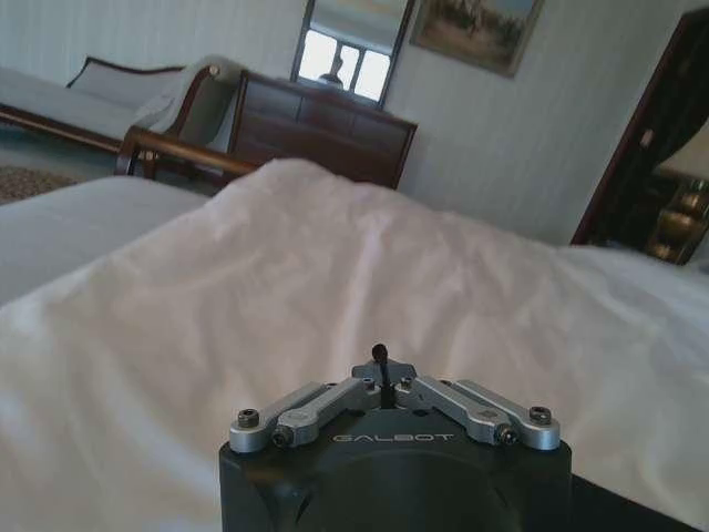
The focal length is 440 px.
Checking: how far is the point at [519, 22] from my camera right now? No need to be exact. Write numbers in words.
ten feet
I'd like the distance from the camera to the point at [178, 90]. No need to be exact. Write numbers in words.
eight feet
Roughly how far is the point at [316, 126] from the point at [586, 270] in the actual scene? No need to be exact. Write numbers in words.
seven feet
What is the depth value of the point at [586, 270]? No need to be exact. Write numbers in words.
four feet
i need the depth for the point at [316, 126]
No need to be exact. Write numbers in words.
nine feet
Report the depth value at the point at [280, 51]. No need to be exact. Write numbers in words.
ten feet
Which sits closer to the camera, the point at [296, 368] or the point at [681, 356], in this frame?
the point at [296, 368]
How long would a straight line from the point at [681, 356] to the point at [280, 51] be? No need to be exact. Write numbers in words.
ten feet
